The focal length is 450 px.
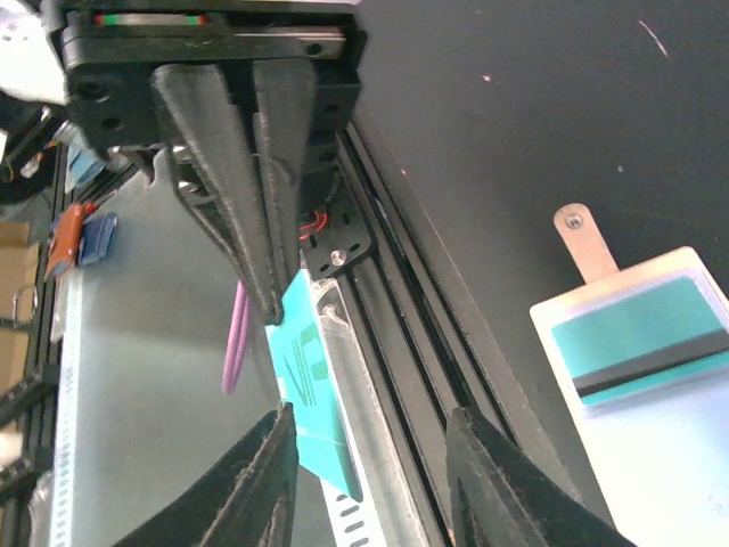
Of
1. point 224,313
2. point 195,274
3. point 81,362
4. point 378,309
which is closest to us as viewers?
point 378,309

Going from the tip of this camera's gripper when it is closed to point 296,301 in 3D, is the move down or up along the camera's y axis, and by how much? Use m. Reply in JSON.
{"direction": "up", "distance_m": 0.025}

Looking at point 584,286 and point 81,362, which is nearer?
point 584,286

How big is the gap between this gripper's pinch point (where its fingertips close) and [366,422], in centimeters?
26.8

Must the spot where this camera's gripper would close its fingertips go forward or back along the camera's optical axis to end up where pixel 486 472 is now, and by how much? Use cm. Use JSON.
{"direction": "back", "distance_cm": 2.9}

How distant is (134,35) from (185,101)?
0.02 metres

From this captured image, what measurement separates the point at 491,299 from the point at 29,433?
65.3cm

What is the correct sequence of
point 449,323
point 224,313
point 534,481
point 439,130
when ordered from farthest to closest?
point 224,313, point 439,130, point 449,323, point 534,481

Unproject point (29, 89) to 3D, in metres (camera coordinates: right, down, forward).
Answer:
(-0.274, -0.154, 0.365)

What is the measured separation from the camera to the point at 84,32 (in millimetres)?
125

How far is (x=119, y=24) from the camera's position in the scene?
130 mm

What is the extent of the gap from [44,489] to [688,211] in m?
0.72

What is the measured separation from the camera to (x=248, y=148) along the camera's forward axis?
0.461 ft

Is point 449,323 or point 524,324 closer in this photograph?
point 524,324

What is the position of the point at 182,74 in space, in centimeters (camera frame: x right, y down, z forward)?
(-5.2, -5.9, 12.9)

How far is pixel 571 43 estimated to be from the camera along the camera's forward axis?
0.38 m

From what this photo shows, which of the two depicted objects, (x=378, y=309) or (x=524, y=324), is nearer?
(x=524, y=324)

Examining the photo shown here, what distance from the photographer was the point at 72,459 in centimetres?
53.6

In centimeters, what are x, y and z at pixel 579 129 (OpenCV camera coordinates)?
(17.1, -11.3, 34.4)

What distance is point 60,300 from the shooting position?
68.9 centimetres

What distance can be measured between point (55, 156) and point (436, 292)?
1.04 metres

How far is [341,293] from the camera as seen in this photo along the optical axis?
15.92 inches

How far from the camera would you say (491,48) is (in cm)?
42.0

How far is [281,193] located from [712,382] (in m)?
0.26

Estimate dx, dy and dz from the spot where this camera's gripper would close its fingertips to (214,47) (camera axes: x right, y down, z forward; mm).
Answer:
(-47, -103, 39)

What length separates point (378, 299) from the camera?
15.06 inches

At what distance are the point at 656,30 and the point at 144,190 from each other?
656 millimetres
